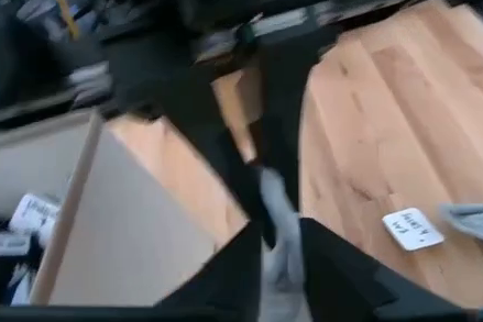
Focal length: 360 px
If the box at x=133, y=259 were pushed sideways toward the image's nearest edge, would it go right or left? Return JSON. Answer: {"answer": "left"}
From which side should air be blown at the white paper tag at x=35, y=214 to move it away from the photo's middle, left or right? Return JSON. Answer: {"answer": "right"}
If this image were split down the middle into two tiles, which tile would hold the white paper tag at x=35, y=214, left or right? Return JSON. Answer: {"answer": "left"}
